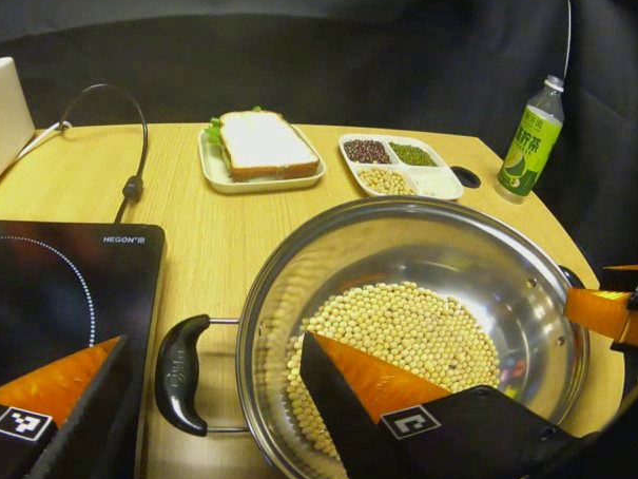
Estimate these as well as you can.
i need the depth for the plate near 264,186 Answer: ~35.5 centimetres.
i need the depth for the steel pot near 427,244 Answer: ~27.2 centimetres.
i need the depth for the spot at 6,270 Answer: ~16.4 centimetres.
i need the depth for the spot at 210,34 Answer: ~43.6 centimetres.
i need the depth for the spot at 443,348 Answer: ~23.7 centimetres.
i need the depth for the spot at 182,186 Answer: ~34.8 centimetres.
